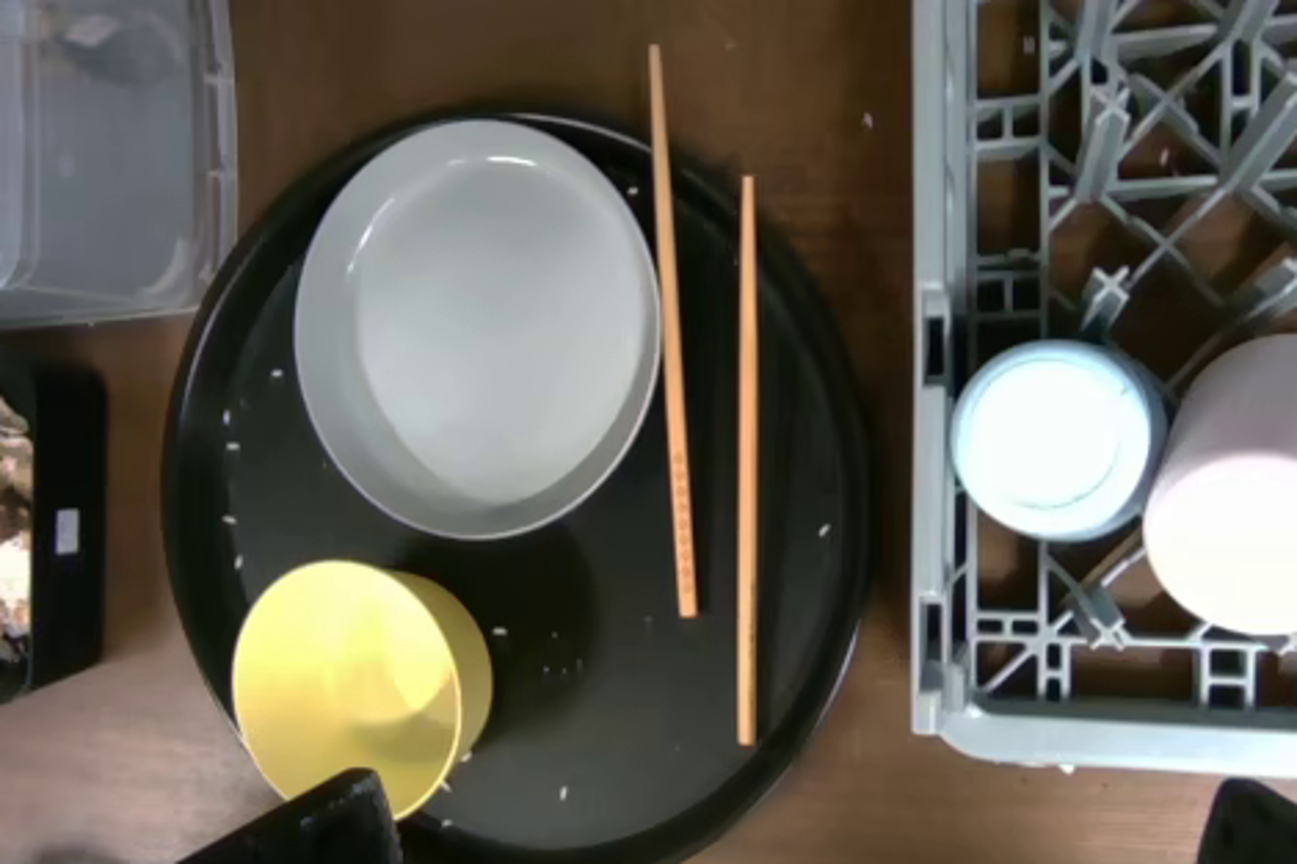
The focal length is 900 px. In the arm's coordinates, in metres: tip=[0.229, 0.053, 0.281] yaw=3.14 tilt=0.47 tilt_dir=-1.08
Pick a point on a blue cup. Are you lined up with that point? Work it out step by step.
Blue cup: pixel (1055, 437)
Spot straight below the gripper: (931, 597)
Offset right in the picture: about 0.037 m
Offset up in the picture: about 0.049 m
Picture right, in the arm's axes = (cos(yaw), sin(yaw)) = (cos(3.14), sin(3.14)) = (-1.000, 0.002)
Picture up, in the arm's axes = (-sin(yaw), cos(yaw)) = (-0.002, -1.000)
Move = offset right * picture right + offset up * picture up = 0.037 * (-1.000, 0.002) + 0.049 * (-0.002, -1.000) = (-0.037, -0.049) m
Goal = tip + move = (0.229, 0.053) + (-0.037, -0.049) = (0.192, 0.004) m
Length of the move = sqrt((-0.037)^2 + (-0.049)^2) = 0.061 m
Lined up (within 0.02 m)? 0.061 >= 0.02, so no
